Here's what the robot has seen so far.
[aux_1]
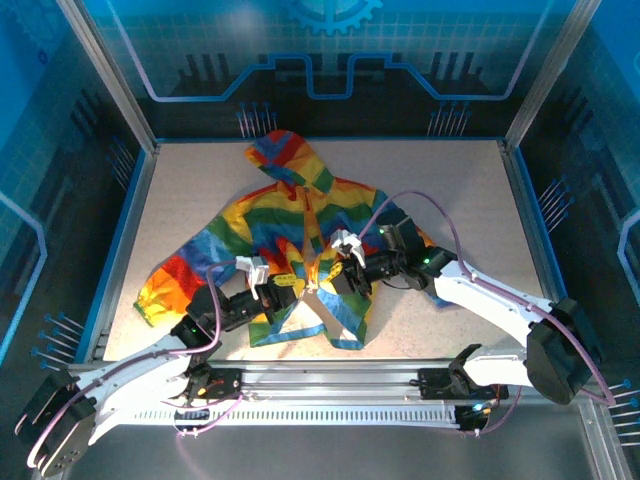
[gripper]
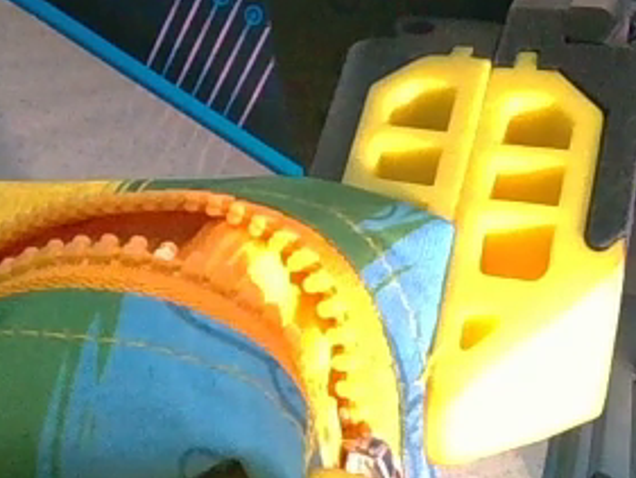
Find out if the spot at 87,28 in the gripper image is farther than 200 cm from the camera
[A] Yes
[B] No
B
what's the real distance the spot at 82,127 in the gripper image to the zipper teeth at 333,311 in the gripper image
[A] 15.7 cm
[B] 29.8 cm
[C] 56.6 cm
C
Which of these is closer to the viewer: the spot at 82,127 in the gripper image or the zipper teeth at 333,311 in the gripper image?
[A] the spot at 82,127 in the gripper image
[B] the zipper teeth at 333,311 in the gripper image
B
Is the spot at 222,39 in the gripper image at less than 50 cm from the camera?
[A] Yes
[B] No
B
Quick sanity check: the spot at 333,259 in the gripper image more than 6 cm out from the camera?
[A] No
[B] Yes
B
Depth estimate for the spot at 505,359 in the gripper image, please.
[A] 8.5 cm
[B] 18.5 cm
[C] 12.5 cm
C
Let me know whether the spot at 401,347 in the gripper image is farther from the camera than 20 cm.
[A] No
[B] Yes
A
